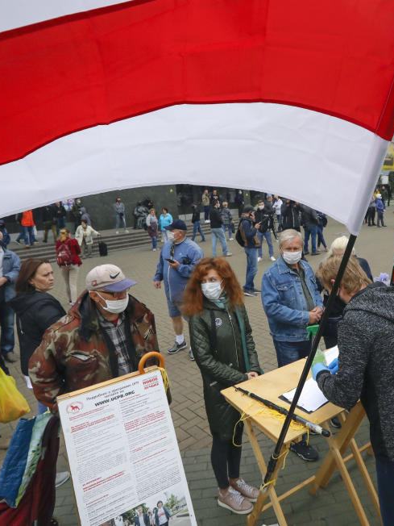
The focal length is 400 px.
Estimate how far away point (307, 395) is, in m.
2.715
